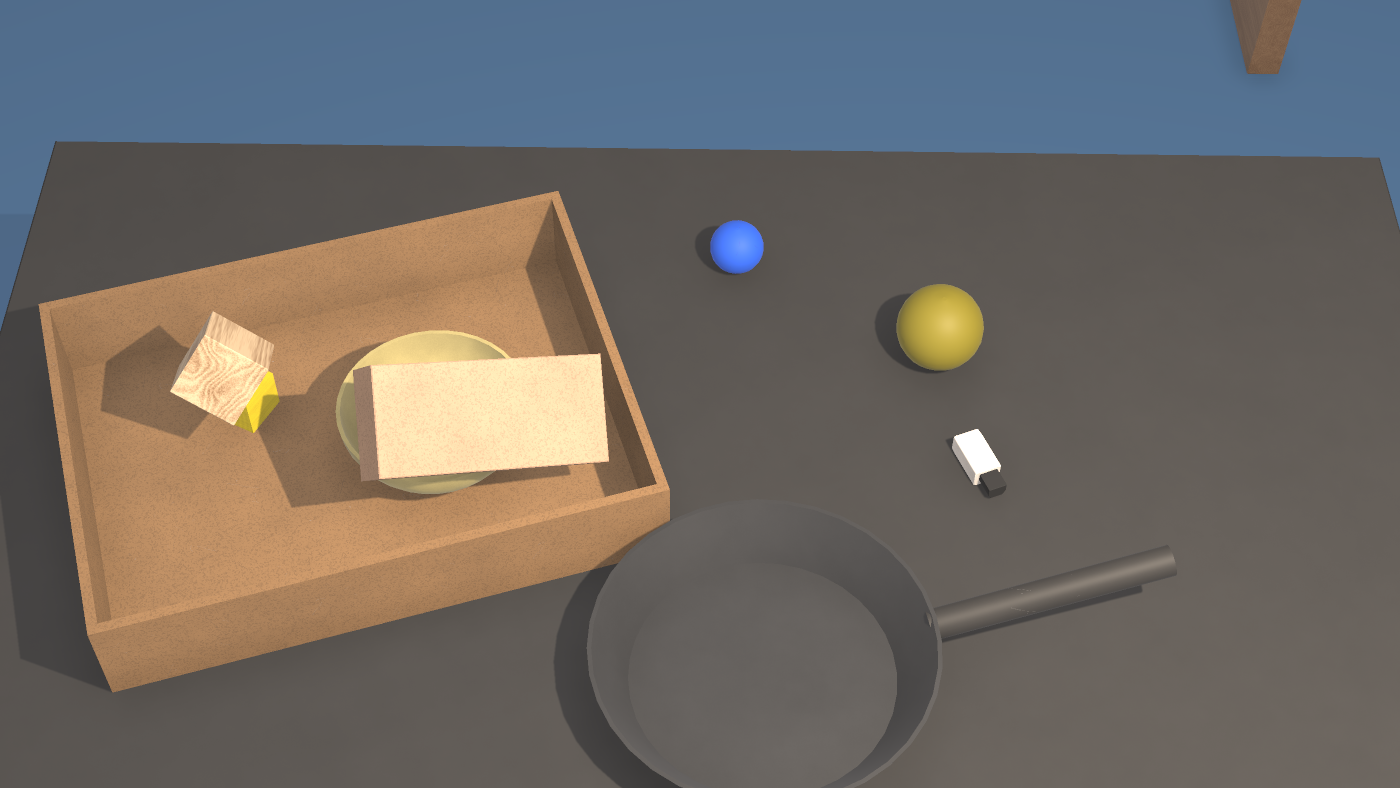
the box located at [479, 415] depth estimate: 4.6 ft
line length the ball located at [736, 246] to pixel [342, 648]: 1.5 ft
closer to camera (the pan located at [789, 644] vs pixel [831, 146]): the pan located at [789, 644]
